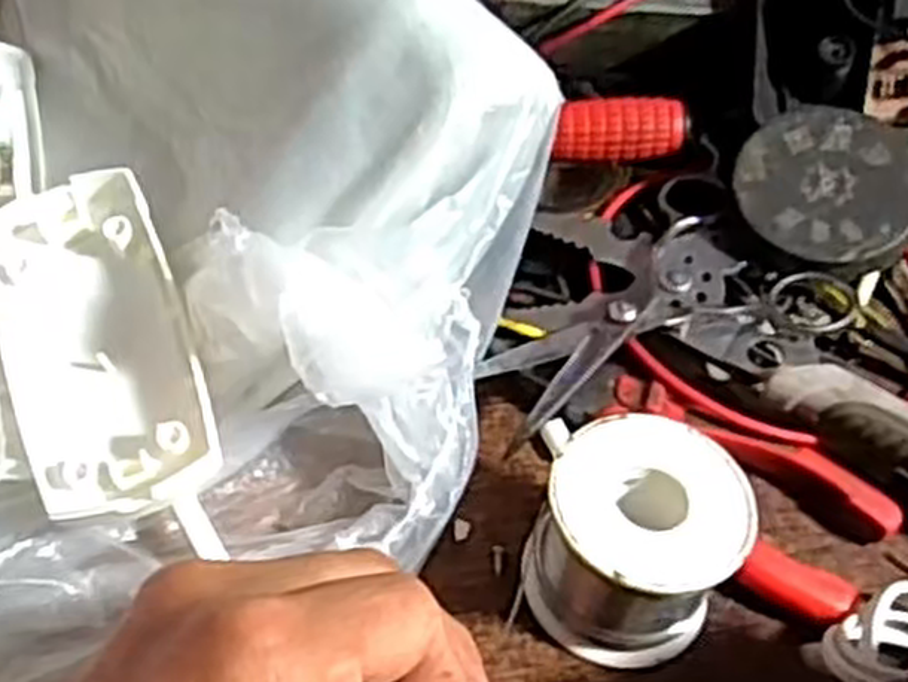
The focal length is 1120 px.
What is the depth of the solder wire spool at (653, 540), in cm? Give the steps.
Opposite edges: (637, 412), (637, 669)
Physical span: about 7.1 cm
Span in the image = 669 - 412 = 257 px
Depth = focal length * physical span / span in the image = 1120 * 7.1 / 257 = 30.9 cm
